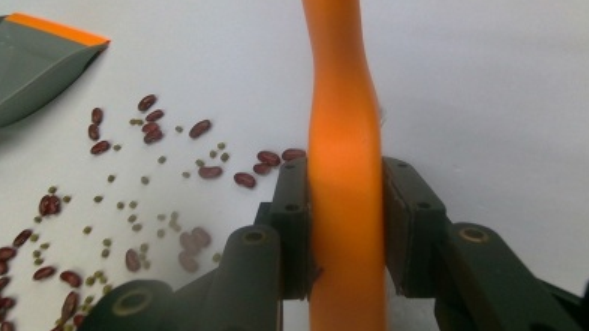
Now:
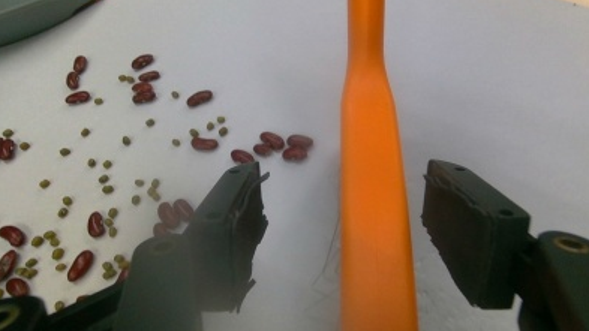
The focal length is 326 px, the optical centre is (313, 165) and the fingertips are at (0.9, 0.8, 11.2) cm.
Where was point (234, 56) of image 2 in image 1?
[225, 80]
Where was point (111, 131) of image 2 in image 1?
[131, 173]
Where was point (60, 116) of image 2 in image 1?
[89, 167]
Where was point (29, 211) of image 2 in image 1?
[79, 256]
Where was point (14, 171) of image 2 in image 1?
[62, 222]
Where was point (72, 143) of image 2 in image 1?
[102, 190]
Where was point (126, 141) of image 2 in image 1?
[144, 181]
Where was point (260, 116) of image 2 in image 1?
[255, 136]
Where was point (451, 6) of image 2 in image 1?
out of view
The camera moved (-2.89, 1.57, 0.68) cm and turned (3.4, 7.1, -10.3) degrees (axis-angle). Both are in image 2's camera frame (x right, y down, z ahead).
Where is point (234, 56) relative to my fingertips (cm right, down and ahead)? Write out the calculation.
In image 1: (225, 80)
Lens distortion: small
Without the rotation = (225, 80) rotated by (-3.4, -7.1, 10.3) degrees = (197, 79)
Disparity in x = 197 − 234 = -37 px
Pixels from centre = 197 − 313 = -116 px
Depth = (focal length × move right − pixels from centre × move ahead) / disparity = (326 × (-2.89) − (-116) × 0.68) / (-37) = (-942.14 − (-78.88)) / (-37) = -863.26 / (-37) = 23.3 cm
Right of the camera = (x − centre x) × depth / focal length = (234 − 313) × 23.3 / 326 = -5.6 cm
Down from the camera = (y − centre y) × depth / focal length = (56 − 165) × 23.3 / 326 = -7.8 cm
Offset = (right, down, depth) − fingertips = (-5.6, -7.8, 23.3) − (0.9, 0.8, 11.2) = (-6.5, -8.6, 12.1) cm
Between the fingers? no
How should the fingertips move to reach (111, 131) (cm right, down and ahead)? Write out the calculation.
In image 1: (131, 173)
Lens distortion: small
Without the rotation = (131, 173) rotated by (-3.4, -7.1, 10.3) degrees = (74, 155)
Disparity in x = 74 − 111 = -37 px
Pixels from centre = 74 − 313 = -239 px
Depth = (focal length × move right − pixels from centre × move ahead) / disparity = (326 × (-2.89) − (-239) × 0.68) / (-37) = (-942.14 − (-162.52)) / (-37) = -779.62 / (-37) = 21.1 cm
Right of the camera = (x − centre x) × depth / focal length = (111 − 313) × 21.1 / 326 = -13.1 cm
Down from the camera = (y − centre y) × depth / focal length = (131 − 165) × 21.1 / 326 = -2.2 cm
Offset = (right, down, depth) − fingertips = (-13.1, -2.2, 21.1) − (0.9, 0.8, 11.2) = (-14.0, -3.0, 9.9) cm
Between the fingers? no
